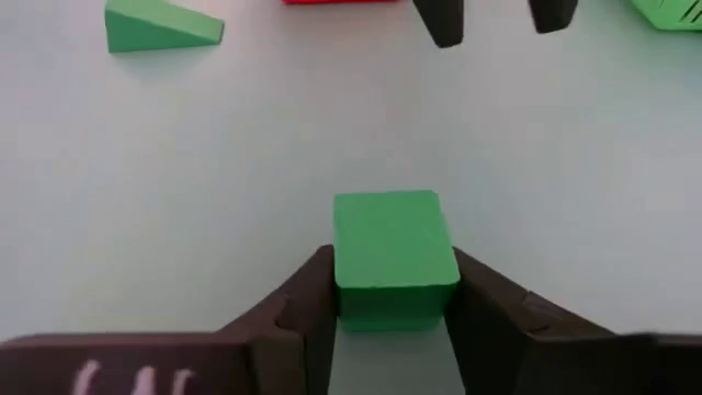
[request] Lowering the maximum range of a depth filter until one of the green wedge or the bright green cube @ (394, 258) is dropped, which goes first?
[reply] the green wedge
[request] Is the x-value of the bright green cube @ (394, 258) larger than that of the green wedge in the image?
[reply] yes
[request] If you nudge a selection box from the bright green cube @ (394, 258) to the green wedge on this image using arrow keys, do you press right or left?
[reply] left
[request] Moving your eyes upward from the bottom of the picture, which do you hit first: the bright green cube @ (394, 258) or the green wedge?
[reply] the bright green cube
[request] Which of the green wedge or the bright green cube @ (394, 258) would a ball rolled straight from the camera at constant speed take longer to hit, if aimed at each in turn?
[reply] the green wedge
